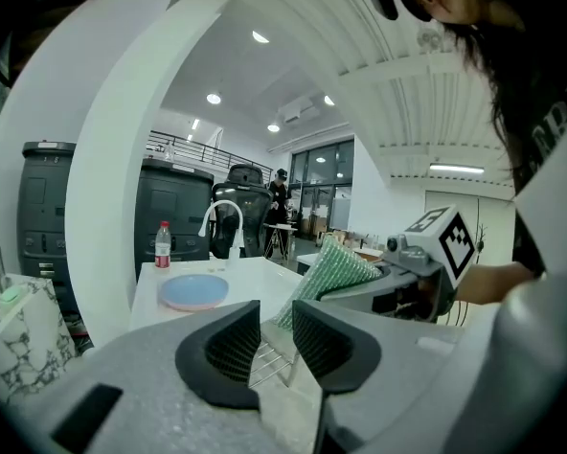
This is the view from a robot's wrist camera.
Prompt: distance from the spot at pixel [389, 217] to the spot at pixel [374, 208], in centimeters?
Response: 59.4 cm.

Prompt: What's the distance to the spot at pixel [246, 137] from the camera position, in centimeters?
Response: 677.5 cm.

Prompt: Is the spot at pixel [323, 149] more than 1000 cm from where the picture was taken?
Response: No.

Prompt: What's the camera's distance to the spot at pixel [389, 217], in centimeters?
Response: 419.9 cm.

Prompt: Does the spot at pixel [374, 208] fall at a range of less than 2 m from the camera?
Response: No.

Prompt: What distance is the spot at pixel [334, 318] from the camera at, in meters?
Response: 0.067 m.

